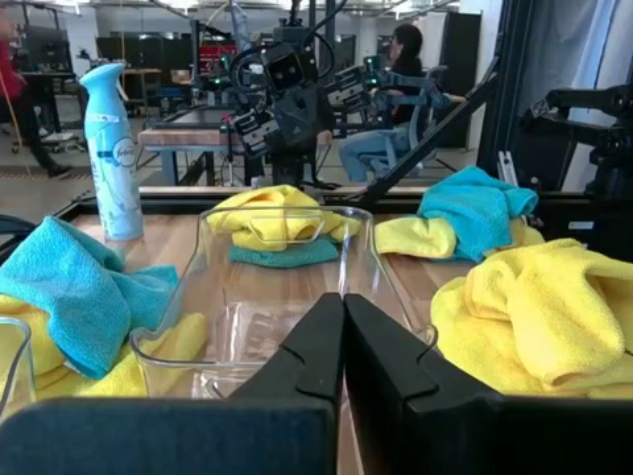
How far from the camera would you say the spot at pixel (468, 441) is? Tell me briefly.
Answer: The spot at pixel (468, 441) sits about 4.2 cm away.
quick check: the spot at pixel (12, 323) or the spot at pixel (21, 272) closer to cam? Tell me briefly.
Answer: I'd say the spot at pixel (12, 323).
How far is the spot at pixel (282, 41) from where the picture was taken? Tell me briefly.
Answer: About 55.9 cm from the camera.
